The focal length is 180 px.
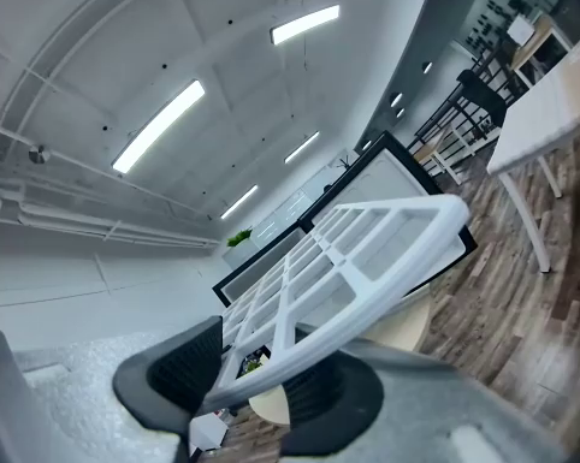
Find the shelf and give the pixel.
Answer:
(359,251)

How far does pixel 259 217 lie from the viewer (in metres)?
5.296

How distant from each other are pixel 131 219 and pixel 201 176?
1.781 meters

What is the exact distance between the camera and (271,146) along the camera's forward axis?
183.93 inches

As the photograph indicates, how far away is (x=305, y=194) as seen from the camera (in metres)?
5.246

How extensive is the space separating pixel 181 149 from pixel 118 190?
1.294 meters

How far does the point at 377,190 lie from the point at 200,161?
3.656 metres

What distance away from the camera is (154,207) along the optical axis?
3041mm

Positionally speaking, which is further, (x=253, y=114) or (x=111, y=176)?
(x=253, y=114)

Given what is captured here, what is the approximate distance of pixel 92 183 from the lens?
1.572 metres

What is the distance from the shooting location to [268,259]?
65.5 cm

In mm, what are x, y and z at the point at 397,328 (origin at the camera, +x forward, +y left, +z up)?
(533, -362, -311)

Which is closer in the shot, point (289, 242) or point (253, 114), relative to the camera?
point (289, 242)

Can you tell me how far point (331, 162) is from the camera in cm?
531.5

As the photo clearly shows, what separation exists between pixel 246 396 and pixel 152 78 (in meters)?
2.809

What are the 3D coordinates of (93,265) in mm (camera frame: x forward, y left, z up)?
(1504, 2524, -461)

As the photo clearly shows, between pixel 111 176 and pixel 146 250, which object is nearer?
pixel 111 176

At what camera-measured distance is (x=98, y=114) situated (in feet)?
3.756
